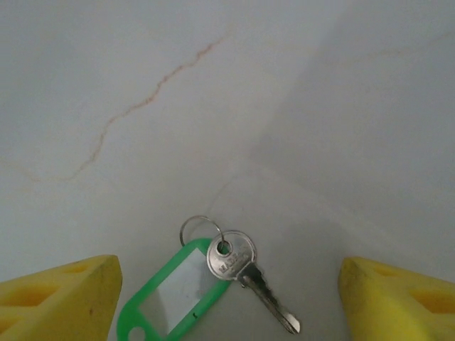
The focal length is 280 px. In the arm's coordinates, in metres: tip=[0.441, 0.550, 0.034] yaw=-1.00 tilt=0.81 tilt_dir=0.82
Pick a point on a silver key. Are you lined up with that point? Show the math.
Silver key: at (234, 258)
Where the gripper would land if it went straight down: (235, 269)
Gap right in the picture ≈ 0.000 m
Gap up in the picture ≈ 0.004 m
Picture right, in the arm's axes = (cos(yaw), sin(yaw)) = (cos(-1.00), sin(-1.00)) = (0.540, -0.841)
Picture up, in the arm's axes = (-sin(yaw), cos(yaw)) = (0.841, 0.540)
Move = gap right * picture right + gap up * picture up = 0.000 * (0.540, -0.841) + 0.004 * (0.841, 0.540) = (0.003, 0.002) m
Goal = tip + move = (0.441, 0.550) + (0.003, 0.002) = (0.444, 0.552) m
Distance to move = sqrt(0.003^2 + 0.002^2) = 0.004 m
Lined up (within 0.02 m)? 0.004 < 0.02, so yes
